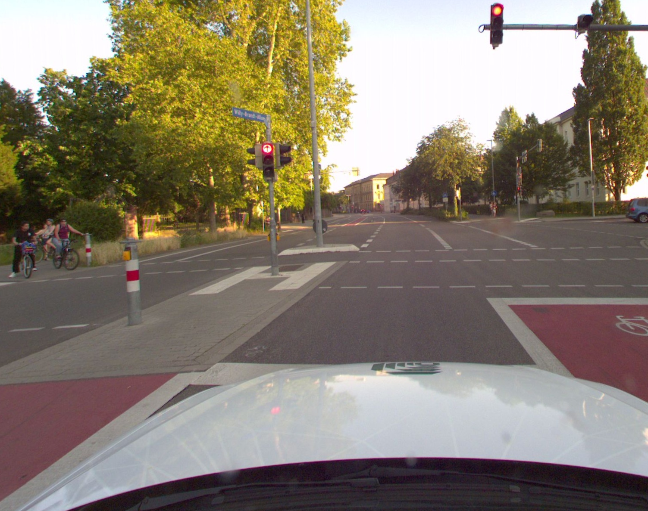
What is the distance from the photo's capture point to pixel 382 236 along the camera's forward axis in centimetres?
2352

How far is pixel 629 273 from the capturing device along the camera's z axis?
831 cm

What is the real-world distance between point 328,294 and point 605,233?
1767cm

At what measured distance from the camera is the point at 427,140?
158ft

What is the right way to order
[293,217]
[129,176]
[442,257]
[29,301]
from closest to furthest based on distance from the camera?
[29,301] < [442,257] < [129,176] < [293,217]

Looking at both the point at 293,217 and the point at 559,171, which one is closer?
the point at 559,171

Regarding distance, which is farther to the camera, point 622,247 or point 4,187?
point 4,187

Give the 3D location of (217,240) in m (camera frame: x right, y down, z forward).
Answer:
(-6.32, -1.02, 28.03)

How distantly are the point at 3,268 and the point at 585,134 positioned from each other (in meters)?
43.1

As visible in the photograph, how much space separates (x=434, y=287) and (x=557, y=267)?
413 centimetres

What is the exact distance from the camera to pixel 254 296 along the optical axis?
8.10 m

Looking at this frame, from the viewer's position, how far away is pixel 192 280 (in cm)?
1134

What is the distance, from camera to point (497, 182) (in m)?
44.4

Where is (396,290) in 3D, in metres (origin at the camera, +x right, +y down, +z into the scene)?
(1.42, 0.64, 7.81)

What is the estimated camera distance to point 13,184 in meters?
34.2

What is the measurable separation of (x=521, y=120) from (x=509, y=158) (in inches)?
389

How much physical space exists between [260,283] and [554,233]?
1646 centimetres

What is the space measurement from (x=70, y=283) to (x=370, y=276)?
8.53 metres

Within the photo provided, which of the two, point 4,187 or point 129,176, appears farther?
point 129,176

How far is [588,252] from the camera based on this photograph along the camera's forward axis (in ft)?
40.1

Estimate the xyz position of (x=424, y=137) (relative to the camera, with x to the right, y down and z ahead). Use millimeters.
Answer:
(12220, -13908, 47476)

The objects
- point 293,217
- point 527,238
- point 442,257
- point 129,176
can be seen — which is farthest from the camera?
point 293,217

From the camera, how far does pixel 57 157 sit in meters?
45.6
